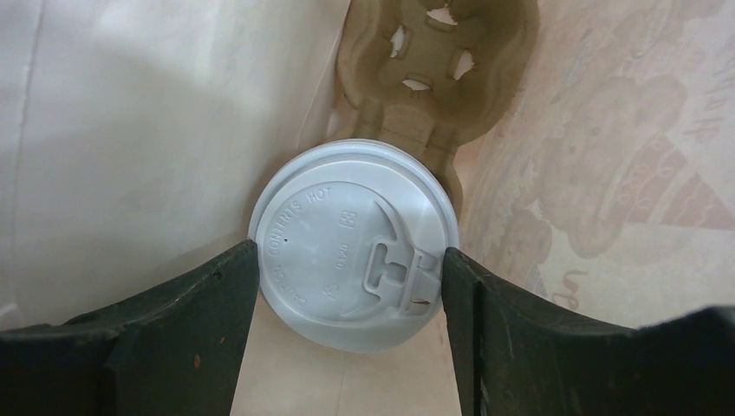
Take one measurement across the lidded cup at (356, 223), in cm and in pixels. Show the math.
Actual span ≈ 8.3 cm
Endpoints: (319, 343), (382, 143)
Span in pixels = √((382 − 319)² + (343 − 143)²) = 210 px
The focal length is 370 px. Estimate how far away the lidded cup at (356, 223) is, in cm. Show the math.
Distance = focal length × actual span / span in pixels = 370 × 8.3 / 210 = 14.6 cm
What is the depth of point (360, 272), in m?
0.15
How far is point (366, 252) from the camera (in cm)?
14.5
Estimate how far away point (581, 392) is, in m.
0.06
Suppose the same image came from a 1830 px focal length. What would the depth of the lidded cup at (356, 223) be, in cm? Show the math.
Distance = focal length × actual span / span in pixels = 1830 × 8.3 / 210 = 72.3 cm
